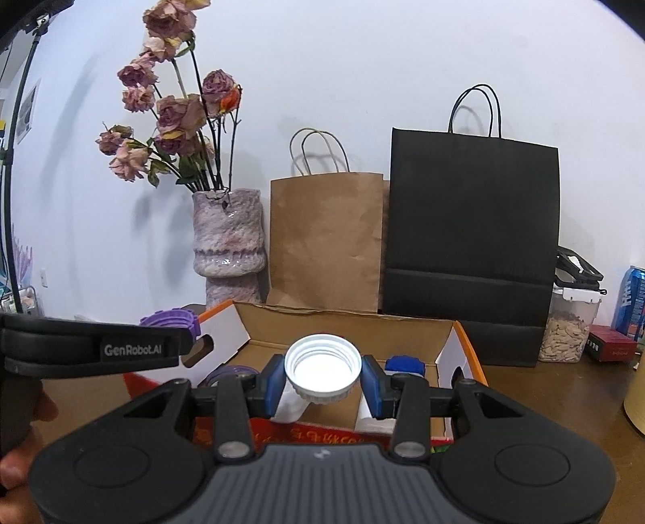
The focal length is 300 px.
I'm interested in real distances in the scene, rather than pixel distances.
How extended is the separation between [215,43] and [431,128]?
53.9cm

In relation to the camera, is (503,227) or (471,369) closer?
(471,369)

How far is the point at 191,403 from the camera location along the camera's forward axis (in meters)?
0.08

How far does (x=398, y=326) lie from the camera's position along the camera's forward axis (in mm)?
392

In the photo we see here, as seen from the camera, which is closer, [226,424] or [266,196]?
[226,424]

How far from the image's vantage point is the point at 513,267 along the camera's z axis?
354 millimetres

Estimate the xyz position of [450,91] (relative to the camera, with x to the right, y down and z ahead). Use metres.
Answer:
(0.220, -0.349, 0.405)

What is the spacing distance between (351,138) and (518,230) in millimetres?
321

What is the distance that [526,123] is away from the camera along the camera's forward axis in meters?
0.38

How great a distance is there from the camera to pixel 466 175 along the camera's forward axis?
13.89 inches

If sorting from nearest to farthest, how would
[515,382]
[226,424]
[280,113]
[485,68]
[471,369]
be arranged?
[226,424], [471,369], [515,382], [485,68], [280,113]

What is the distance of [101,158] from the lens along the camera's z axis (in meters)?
0.68

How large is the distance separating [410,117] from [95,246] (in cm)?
98.9

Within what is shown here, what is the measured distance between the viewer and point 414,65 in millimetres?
408

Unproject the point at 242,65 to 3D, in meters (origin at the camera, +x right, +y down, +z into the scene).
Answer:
(-0.177, -0.487, 0.495)

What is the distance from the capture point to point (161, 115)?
336 mm

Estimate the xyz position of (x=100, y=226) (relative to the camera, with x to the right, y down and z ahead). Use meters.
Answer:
(-0.714, -0.207, 0.747)

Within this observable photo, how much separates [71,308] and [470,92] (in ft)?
4.95

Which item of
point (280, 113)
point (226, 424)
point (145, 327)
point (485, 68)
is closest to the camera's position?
point (226, 424)

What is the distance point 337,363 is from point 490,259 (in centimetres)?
32.0

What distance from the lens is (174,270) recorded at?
0.68 meters

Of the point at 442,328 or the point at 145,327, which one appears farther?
the point at 442,328

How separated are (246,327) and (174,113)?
34.7cm
